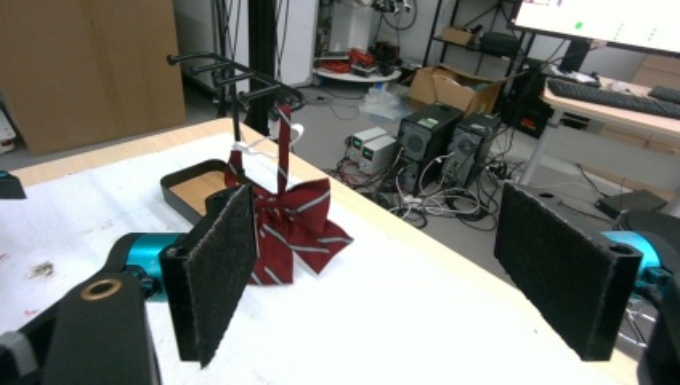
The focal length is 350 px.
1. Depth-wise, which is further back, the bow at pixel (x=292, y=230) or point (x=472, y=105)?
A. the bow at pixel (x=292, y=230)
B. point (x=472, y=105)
B
